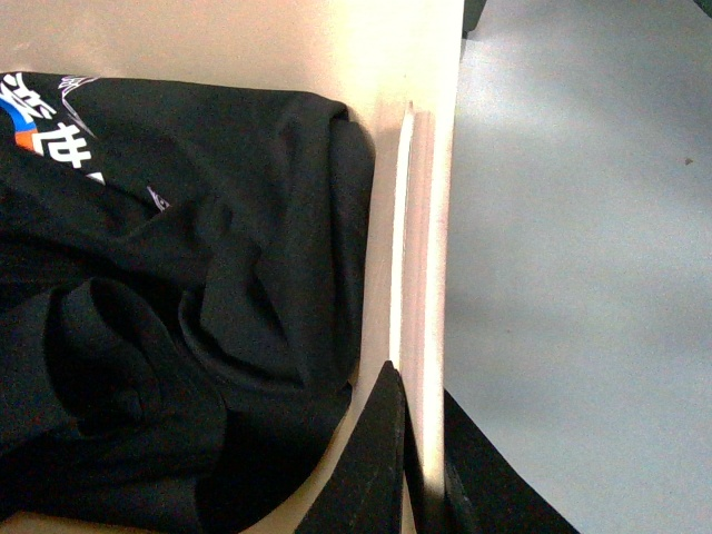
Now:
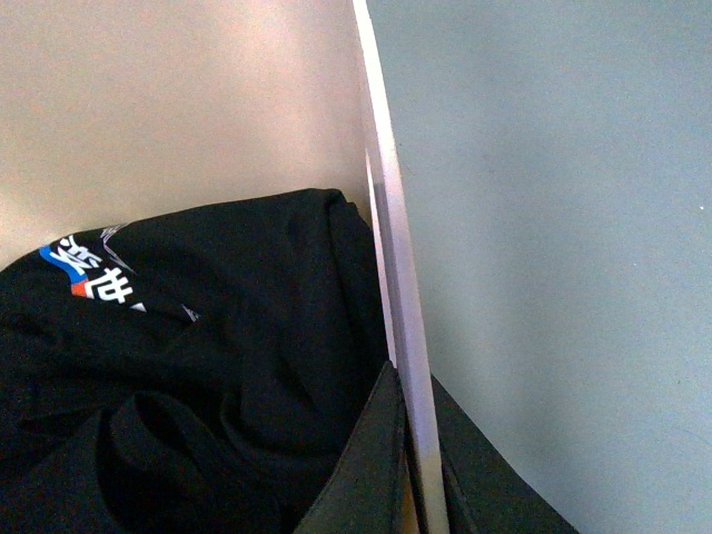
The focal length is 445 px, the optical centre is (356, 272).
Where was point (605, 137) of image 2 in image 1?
[627, 245]
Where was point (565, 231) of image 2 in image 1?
[568, 320]
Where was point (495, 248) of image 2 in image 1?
[506, 317]
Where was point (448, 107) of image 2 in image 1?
[504, 175]
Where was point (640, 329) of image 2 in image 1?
[600, 419]
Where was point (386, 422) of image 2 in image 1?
on the gripper
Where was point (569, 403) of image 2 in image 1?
[526, 462]
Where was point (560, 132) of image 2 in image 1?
[591, 229]
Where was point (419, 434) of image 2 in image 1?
on the gripper
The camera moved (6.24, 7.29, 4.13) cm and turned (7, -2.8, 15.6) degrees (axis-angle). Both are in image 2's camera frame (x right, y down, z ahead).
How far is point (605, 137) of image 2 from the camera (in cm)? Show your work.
Match in image 1: (627, 245)
Lens distortion: small
Without the rotation = (627, 245) rotated by (-7, 2.8, -15.6) degrees = (644, 222)
Disparity in y = 222 − 137 = 85 px
Pixels from centre = 222 − 272 = -50 px
Depth = (focal length × move down − pixels from centre × move ahead) / disparity = (445 × 7.29 − (-50) × 4.13) / 85 = (3244.05 − (-206.5)) / 85 = 3450.55 / 85 = 40.6 cm
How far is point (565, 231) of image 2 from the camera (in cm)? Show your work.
Match in image 1: (568, 320)
Lens distortion: small
Without the rotation = (568, 320) rotated by (-7, 2.8, -15.6) degrees = (611, 313)
Disparity in y = 313 − 231 = 82 px
Pixels from centre = 313 − 272 = 41 px
Depth = (focal length × move down − pixels from centre × move ahead) / disparity = (445 × 7.29 − 41 × 4.13) / 82 = (3244.05 − 169.33) / 82 = 3074.72 / 82 = 37.5 cm
